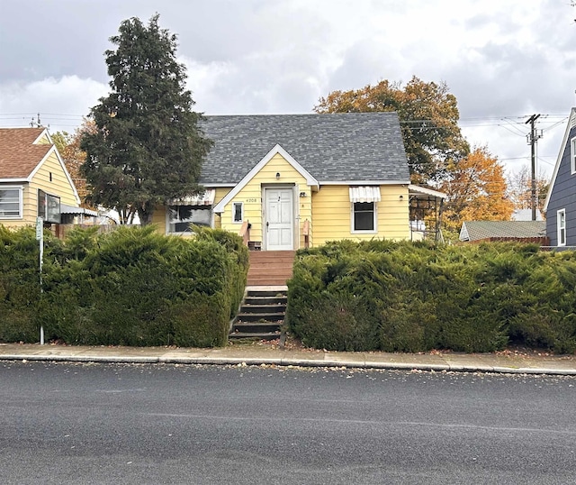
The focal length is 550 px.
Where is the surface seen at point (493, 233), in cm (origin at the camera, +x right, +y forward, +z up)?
(1427, 3797, 59)

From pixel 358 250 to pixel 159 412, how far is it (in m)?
6.89

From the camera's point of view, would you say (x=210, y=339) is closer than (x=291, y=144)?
Yes

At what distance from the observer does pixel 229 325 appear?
37.6 feet

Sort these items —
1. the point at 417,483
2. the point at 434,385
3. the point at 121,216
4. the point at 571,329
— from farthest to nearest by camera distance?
the point at 121,216 → the point at 571,329 → the point at 434,385 → the point at 417,483

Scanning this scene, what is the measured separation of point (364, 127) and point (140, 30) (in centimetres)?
1035

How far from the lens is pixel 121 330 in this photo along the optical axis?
11.0 metres

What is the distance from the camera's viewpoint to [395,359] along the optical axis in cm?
984

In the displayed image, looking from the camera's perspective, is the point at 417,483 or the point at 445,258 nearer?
the point at 417,483

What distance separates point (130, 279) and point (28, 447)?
6.12 meters

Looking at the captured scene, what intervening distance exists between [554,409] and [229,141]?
736 inches

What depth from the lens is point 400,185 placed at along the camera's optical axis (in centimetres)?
2030

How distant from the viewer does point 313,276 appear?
11.0 m

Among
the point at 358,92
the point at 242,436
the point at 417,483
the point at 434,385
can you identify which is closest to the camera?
the point at 417,483

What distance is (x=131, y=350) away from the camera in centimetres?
1049

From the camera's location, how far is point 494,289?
34.6ft

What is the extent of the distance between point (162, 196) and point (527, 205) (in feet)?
178

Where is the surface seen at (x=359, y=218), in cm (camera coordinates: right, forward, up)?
(270, 2061, 90)

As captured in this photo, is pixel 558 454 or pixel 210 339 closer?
pixel 558 454

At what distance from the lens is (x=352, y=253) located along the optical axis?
11711mm

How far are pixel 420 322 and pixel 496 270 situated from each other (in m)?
1.84

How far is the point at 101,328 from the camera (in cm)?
1101

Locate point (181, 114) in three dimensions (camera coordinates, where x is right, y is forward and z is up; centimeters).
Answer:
(-365, 1873, 436)
